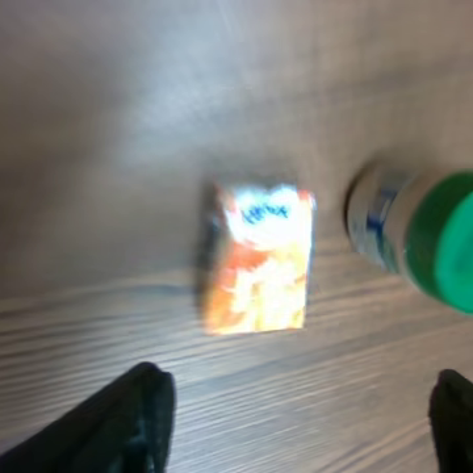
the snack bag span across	50 millimetres.
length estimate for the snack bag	76 millimetres.
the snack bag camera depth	224 millimetres.
